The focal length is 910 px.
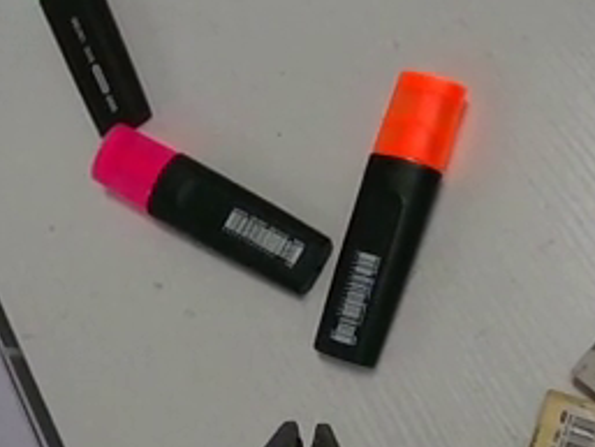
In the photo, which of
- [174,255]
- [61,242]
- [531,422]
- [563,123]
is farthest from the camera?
[61,242]

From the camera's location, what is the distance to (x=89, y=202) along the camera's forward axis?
0.390 meters

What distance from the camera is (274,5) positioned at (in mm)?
379

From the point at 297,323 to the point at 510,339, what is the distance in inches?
3.14

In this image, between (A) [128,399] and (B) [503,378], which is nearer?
(B) [503,378]

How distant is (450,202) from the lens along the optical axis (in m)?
0.327

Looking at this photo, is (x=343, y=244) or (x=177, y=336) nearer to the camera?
(x=343, y=244)

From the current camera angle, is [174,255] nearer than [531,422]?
No

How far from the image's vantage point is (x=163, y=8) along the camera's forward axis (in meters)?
0.401

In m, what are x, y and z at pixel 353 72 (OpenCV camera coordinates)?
(0.022, -0.057, 0.357)

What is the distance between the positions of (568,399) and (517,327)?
3.4cm

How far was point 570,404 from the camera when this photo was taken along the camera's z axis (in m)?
0.280

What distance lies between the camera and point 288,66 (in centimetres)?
36.9

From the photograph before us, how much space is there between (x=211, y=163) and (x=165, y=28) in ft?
0.218

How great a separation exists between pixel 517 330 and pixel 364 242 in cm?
6.1

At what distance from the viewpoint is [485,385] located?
0.304 metres

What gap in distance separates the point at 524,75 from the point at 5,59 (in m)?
0.235

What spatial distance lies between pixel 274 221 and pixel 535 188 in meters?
0.095

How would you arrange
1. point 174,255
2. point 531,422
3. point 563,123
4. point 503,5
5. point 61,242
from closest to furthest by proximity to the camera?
point 531,422 < point 563,123 < point 503,5 < point 174,255 < point 61,242

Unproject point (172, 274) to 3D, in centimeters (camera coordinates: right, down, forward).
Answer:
(-4.9, 2.1, 36.4)

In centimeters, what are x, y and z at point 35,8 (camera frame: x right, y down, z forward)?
(-11.7, -9.5, 42.9)

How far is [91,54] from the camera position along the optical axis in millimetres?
392

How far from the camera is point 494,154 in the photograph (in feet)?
1.069
